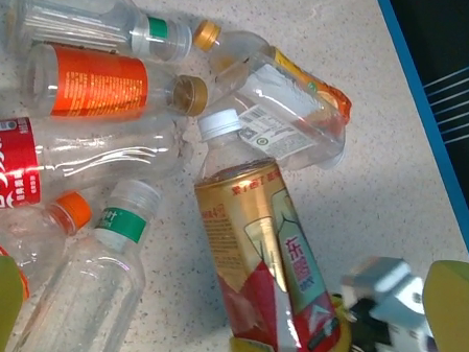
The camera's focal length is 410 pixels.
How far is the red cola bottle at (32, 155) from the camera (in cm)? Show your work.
Physical size ~ 5.8 cm
Opposite edges: (27, 117), (39, 202)
Size in the image = sqrt((39 - 27)**2 + (202 - 117)**2) = 86 px
Distance from the camera = focal length * physical size / size in the image = 410 * 5.8 / 86 = 27.7 cm
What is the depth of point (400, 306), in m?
0.215
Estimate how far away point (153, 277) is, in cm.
34.9
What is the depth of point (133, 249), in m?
0.301
